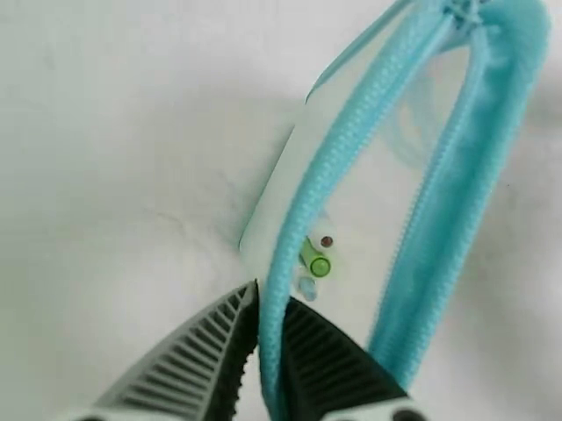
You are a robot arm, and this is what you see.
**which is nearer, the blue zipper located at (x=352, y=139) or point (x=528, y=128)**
the blue zipper located at (x=352, y=139)

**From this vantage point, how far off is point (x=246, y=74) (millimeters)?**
316 mm

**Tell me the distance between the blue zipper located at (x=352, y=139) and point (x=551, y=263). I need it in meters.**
0.260 m

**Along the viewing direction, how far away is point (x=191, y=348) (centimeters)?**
9.9 cm

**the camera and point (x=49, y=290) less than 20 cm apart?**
nope

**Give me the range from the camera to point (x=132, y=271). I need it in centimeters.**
30.4 cm

